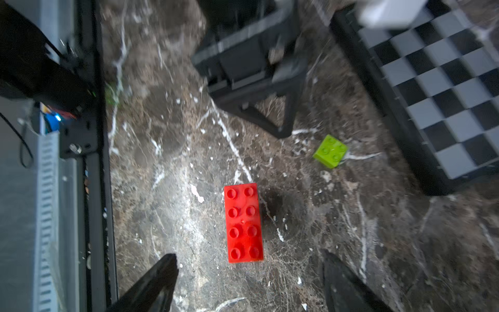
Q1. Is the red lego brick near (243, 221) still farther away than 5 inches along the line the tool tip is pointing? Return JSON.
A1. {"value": false}

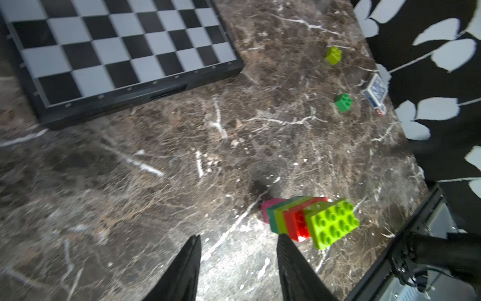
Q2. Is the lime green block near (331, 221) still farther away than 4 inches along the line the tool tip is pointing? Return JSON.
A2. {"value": false}

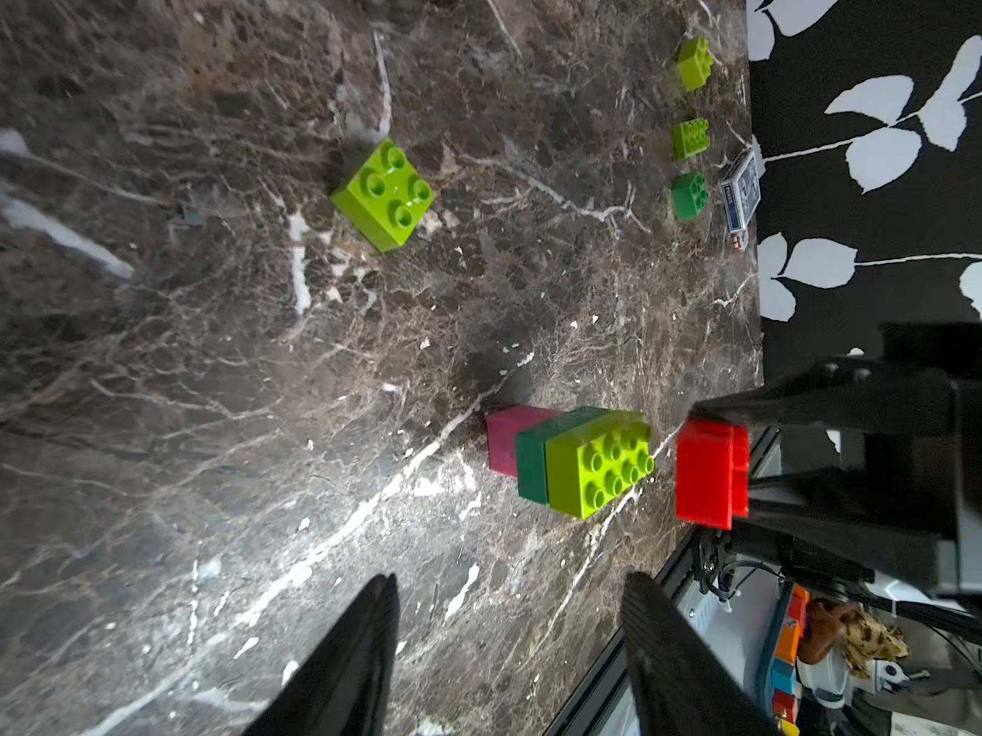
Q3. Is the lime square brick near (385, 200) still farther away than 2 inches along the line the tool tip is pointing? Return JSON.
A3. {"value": true}

